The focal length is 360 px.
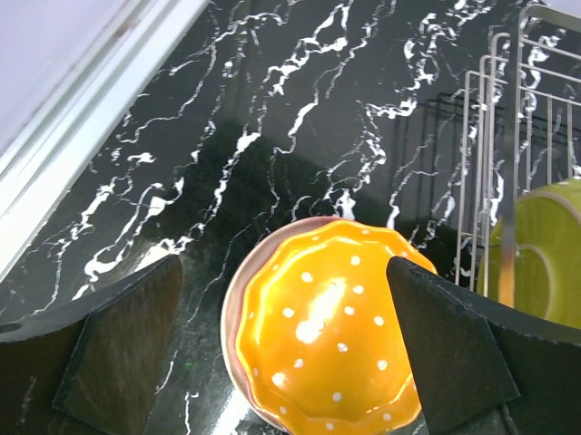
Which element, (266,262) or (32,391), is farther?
(266,262)

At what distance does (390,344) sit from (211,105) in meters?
0.292

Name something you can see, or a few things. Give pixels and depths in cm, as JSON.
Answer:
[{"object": "pink plate", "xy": [233, 319], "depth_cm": 32.2}, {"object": "lime-green plate", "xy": [545, 255], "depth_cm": 27.0}, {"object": "orange plate", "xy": [336, 336], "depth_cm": 32.1}]

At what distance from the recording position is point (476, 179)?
419 mm

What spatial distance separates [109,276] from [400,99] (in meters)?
0.361

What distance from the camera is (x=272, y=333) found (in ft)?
1.025

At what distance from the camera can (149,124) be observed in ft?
1.123

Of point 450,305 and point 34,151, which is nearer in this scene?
point 450,305

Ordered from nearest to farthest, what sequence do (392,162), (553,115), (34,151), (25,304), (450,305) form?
(450,305)
(25,304)
(34,151)
(392,162)
(553,115)

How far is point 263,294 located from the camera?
0.314m

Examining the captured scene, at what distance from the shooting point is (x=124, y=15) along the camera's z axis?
38.2 cm

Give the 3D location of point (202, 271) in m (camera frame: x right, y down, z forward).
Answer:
(-0.084, 0.048, 0.336)

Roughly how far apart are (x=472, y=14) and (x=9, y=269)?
0.586 m

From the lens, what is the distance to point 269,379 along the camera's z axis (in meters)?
0.306

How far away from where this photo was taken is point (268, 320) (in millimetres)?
313

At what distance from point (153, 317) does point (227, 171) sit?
25.0 cm

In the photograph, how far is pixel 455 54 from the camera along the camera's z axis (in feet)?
1.431

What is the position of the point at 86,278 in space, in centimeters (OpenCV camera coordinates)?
(-18.3, 5.2, 31.3)
